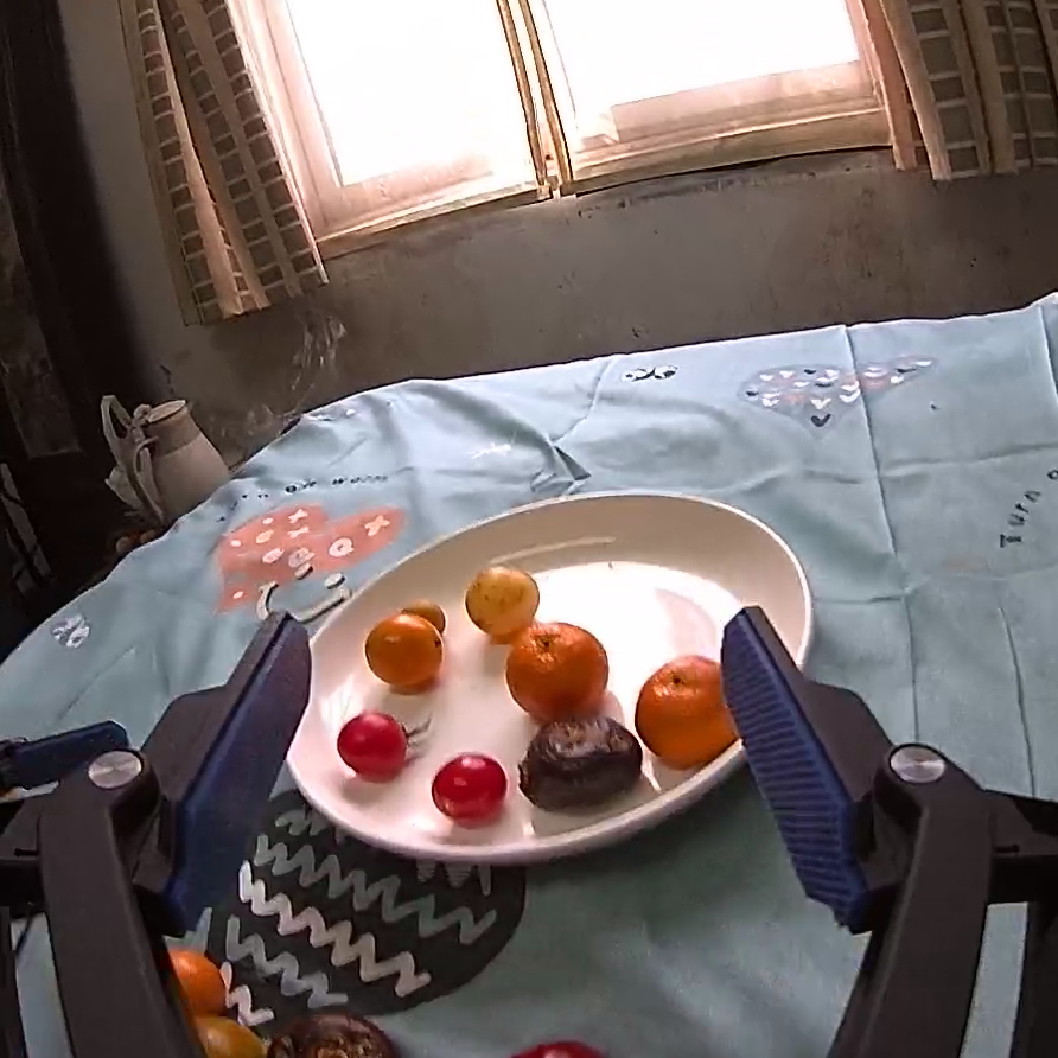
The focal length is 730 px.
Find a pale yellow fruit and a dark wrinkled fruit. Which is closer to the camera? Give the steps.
Pale yellow fruit: at (503, 599), depth ≈ 36.7 cm
Dark wrinkled fruit: at (581, 762), depth ≈ 25.3 cm
Depths: 25.3 < 36.7
Closer: dark wrinkled fruit
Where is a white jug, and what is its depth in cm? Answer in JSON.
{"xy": [174, 450], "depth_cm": 107.5}
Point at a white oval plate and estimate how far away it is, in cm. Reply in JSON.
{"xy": [757, 549], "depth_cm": 34.9}
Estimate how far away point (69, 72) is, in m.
1.345
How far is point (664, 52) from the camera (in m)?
1.015
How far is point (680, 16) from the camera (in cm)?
98.3
